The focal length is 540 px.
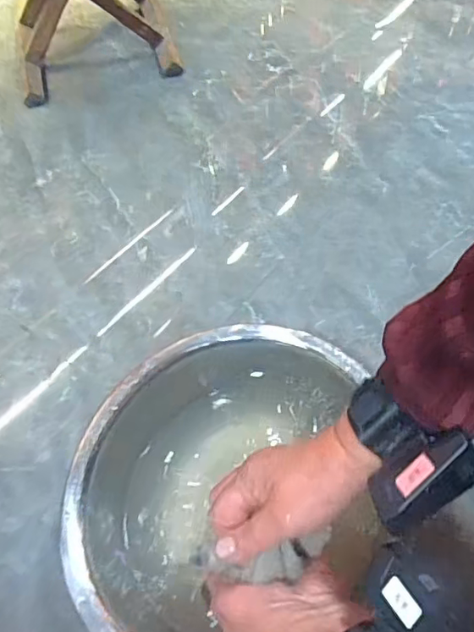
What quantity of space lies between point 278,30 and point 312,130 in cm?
26.4

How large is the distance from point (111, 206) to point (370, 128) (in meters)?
0.415

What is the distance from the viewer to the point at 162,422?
0.580 m

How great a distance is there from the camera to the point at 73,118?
870mm

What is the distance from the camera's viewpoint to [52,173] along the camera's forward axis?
2.662 feet

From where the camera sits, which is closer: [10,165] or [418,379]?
[418,379]

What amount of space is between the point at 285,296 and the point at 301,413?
17.2 cm

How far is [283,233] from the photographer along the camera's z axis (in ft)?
2.381

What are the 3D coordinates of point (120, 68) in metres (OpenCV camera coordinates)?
(-0.198, -0.425, 0.911)

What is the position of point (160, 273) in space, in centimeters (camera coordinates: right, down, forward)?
(-9.6, -5.7, 71.5)

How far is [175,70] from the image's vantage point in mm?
889

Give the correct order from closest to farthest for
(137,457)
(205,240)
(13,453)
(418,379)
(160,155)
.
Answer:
(418,379), (137,457), (13,453), (205,240), (160,155)

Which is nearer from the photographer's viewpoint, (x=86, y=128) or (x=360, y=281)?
(x=360, y=281)

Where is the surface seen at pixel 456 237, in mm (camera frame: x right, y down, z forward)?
(302, -107, 701)

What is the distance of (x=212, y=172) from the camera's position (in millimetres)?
792

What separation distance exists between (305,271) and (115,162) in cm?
33.8

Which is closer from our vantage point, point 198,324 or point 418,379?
point 418,379

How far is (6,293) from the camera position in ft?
2.375

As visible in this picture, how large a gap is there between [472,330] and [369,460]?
109 mm

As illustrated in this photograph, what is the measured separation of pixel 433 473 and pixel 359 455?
5.4 cm

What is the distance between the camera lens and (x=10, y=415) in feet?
2.129

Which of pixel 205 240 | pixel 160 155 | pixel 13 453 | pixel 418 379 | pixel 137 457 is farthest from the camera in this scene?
pixel 160 155

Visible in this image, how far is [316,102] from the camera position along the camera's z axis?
2.795 ft
